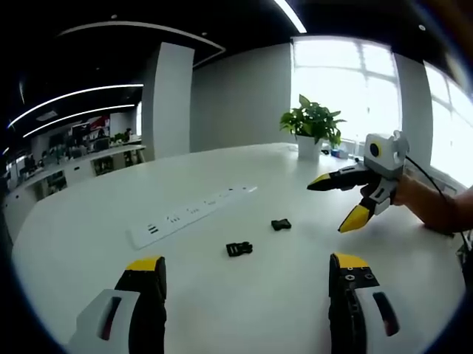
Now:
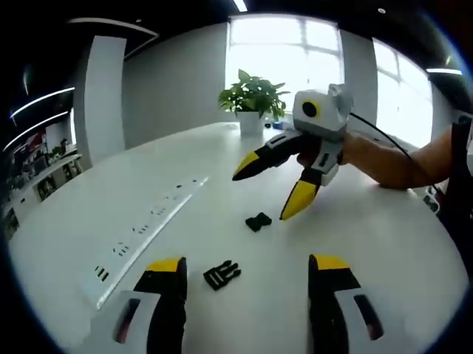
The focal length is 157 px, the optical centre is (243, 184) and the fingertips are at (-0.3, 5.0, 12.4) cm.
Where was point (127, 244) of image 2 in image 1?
[179, 216]
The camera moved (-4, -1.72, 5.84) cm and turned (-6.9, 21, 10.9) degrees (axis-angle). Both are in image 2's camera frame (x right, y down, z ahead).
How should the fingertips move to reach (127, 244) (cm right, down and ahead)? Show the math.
Same point in image 1: (179, 216)
Lens distortion: too large to triangulate
Estimated depth ≈ 14.4 cm
Right of the camera ≈ -14.3 cm
Down from the camera ≈ 7.4 cm
Offset = (right, down, depth) - fingertips = (-14.3, 7.4, 14.4) - (-0.3, 5.0, 12.4) = (-14.0, 2.4, 2.0) cm
Is that point where the fingertips would close? no
